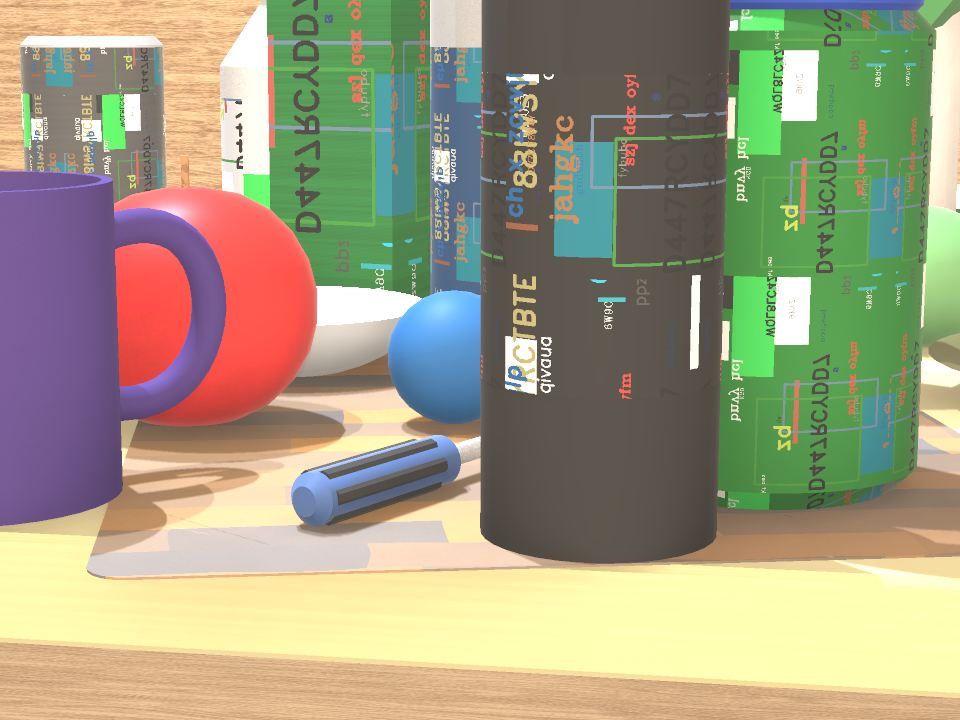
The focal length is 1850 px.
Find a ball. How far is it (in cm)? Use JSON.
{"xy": [439, 357], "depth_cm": 57.4}
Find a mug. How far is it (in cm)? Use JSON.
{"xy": [78, 338], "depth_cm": 48.0}
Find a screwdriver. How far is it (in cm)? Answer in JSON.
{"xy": [378, 478], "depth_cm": 48.2}
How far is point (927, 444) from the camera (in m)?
0.569
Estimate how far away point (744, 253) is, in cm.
47.4
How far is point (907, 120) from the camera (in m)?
0.480
